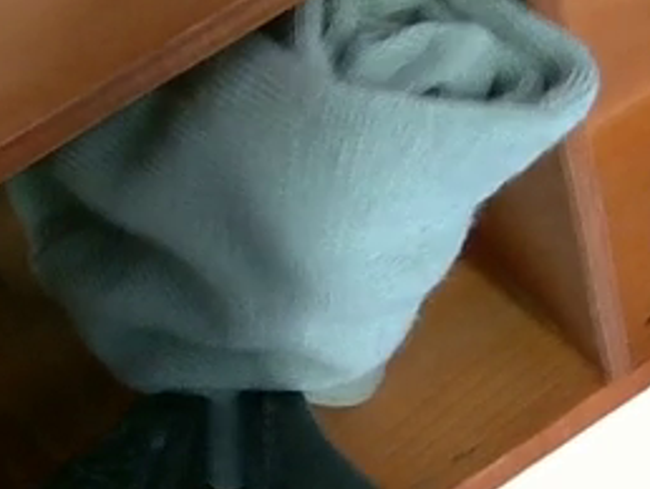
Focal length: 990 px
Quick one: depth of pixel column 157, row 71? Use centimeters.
The depth is 8.6 cm.
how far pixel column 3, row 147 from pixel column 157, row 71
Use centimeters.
Around 1.5 cm, point to point.
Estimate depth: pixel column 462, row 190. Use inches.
Roughly 4.2 in from the viewpoint.
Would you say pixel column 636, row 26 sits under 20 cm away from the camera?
Yes.
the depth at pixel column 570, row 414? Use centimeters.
Around 14.8 cm.
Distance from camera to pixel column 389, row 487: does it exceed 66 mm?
Yes.
